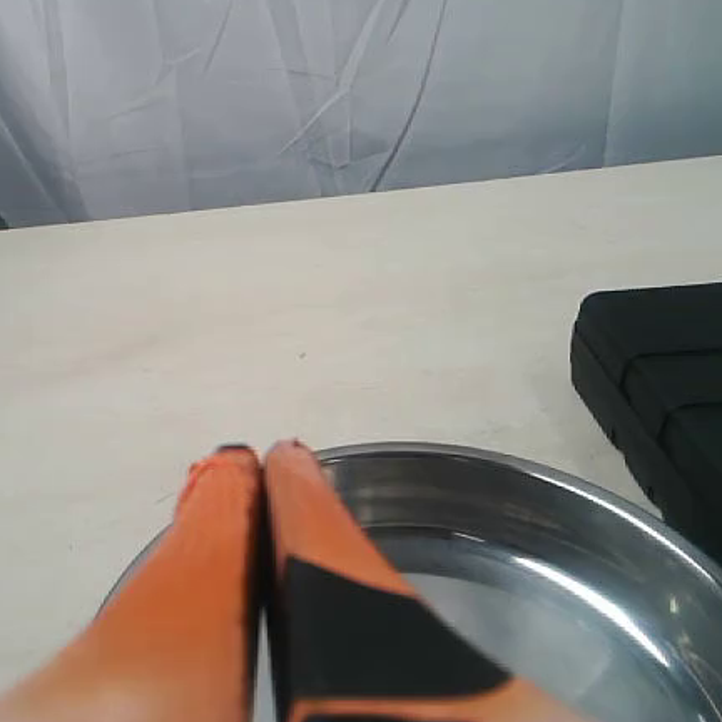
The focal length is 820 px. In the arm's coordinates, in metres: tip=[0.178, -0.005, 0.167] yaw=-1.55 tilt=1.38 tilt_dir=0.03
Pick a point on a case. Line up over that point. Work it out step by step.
Case: pixel (697, 395)
Where the gripper would land: below the image
Error right in the image ≈ 0.149 m
Error up in the image ≈ 0.141 m
Image right, in the arm's axes = (cos(yaw), sin(yaw)) = (cos(-1.55), sin(-1.55)) = (0.021, -1.000)
Image up, in the arm's axes = (-sin(yaw), cos(yaw)) = (1.000, 0.021)
Move = error right · image right + error up · image up = 0.149 · (0.021, -1.000) + 0.141 · (1.000, 0.021) = (0.144, -0.146) m
New position = tip + move = (0.178, -0.005) + (0.144, -0.146) = (0.322, -0.151) m
Distance to move = √(0.144² + (-0.146)²) = 0.205 m
Lined up before moving (within 0.02 m)? 0.205 ≥ 0.02, so no
